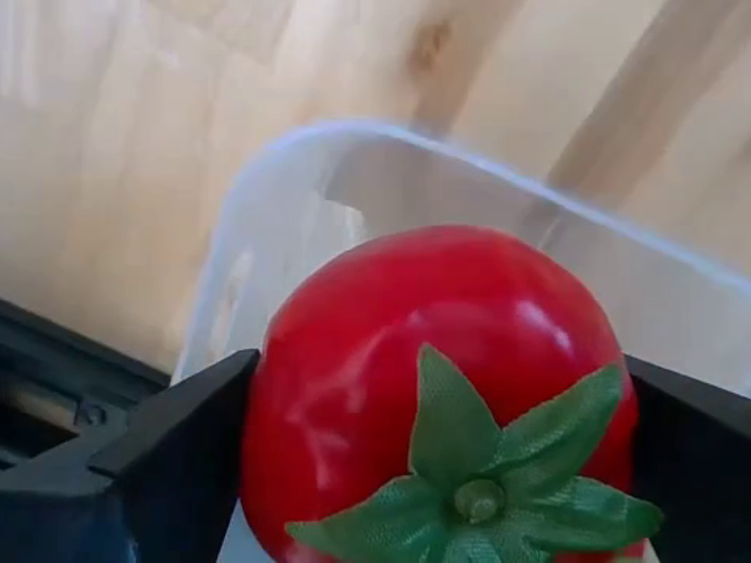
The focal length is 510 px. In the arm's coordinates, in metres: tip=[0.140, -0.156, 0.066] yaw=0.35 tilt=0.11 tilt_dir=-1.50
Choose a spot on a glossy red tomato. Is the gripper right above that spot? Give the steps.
Glossy red tomato: at (438, 398)
Going straight down, the gripper lands at: (408, 245)
Error right in the image ~ 0.000 m
Error up in the image ~ 0.022 m (measured in the arm's xy plane; from this camera angle, the point appears below the landing spot)
Image right, in the arm's axes = (cos(yaw), sin(yaw)) = (cos(0.35), sin(0.35)) = (0.939, 0.343)
Image up, in the arm's axes = (-sin(yaw), cos(yaw)) = (-0.343, 0.939)
Move = error right * image right + error up * image up = 0.000 * (0.939, 0.343) + 0.022 * (-0.343, 0.939) = (-0.008, 0.021) m
Target = tip + move = (0.140, -0.156) + (-0.008, 0.021) = (0.132, -0.135) m
Distance to move = sqrt((-0.008)**2 + 0.021**2) = 0.022 m
Lined up (within 0.02 m)? 0.022 >= 0.02, so no
